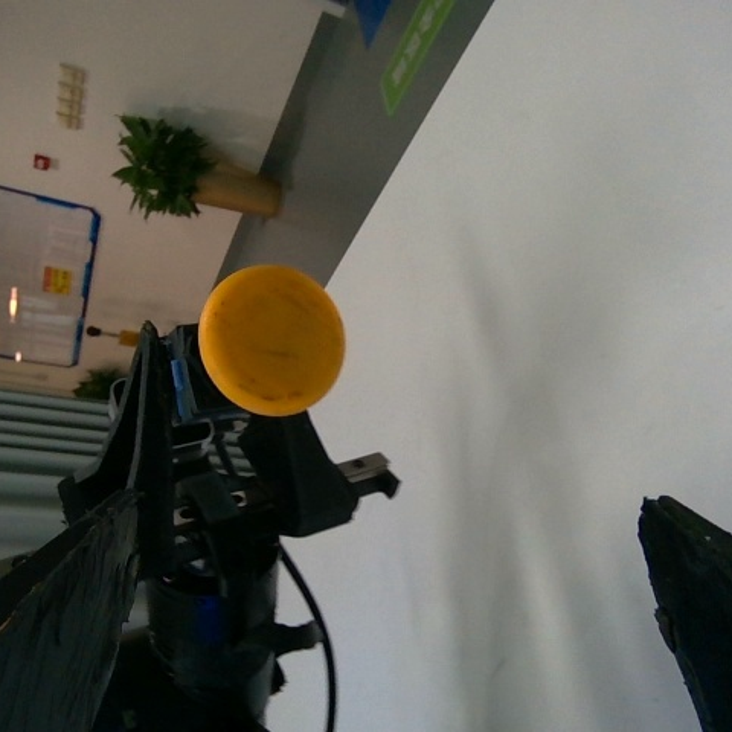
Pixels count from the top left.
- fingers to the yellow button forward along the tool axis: 7.6 cm
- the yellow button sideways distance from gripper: Left by 2.4 cm
